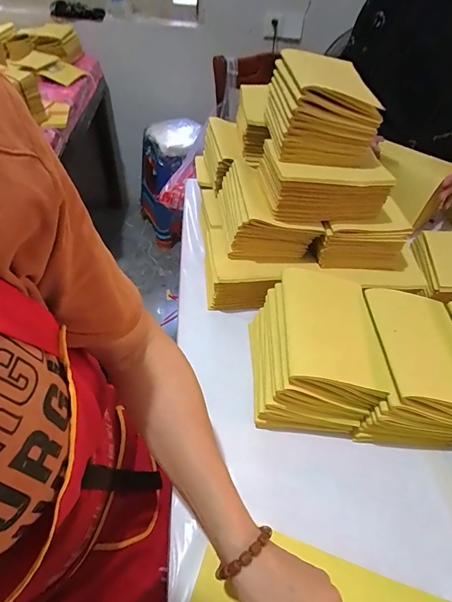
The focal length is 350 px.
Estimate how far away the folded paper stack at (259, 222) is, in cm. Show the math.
Edge pixels: (223, 227), (323, 227)
Physical size ≈ 16.0 cm
Size in the image = 323 - 223 = 100 px
Distance = focal length × physical size / size in the image = 350 × 16.0 / 100 = 56.0 cm
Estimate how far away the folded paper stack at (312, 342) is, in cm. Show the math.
Edge pixels: (323, 272), (323, 433)
Physical size ≈ 20.7 cm
Size in the image = 433 - 272 = 161 px
Distance = focal length × physical size / size in the image = 350 × 20.7 / 161 = 45.0 cm
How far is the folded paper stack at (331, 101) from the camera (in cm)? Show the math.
Edge pixels: (323, 55), (323, 165)
Physical size ≈ 15.1 cm
Size in the image = 165 - 55 = 110 px
Distance = focal length × physical size / size in the image = 350 × 15.1 / 110 = 48.0 cm
